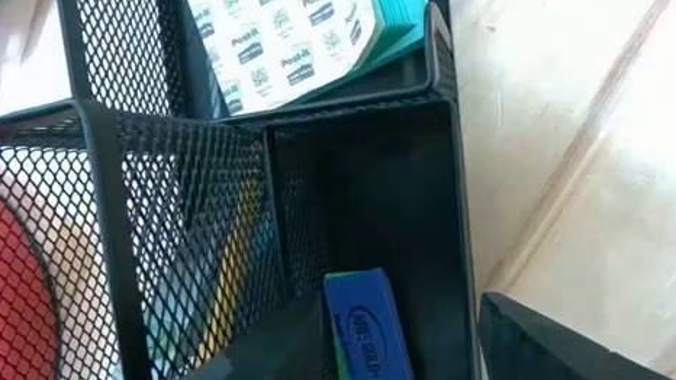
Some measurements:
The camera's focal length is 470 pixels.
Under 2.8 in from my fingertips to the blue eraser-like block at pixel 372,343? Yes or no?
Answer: yes
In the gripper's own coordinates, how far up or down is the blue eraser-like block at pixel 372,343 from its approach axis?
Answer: 1.3 in down
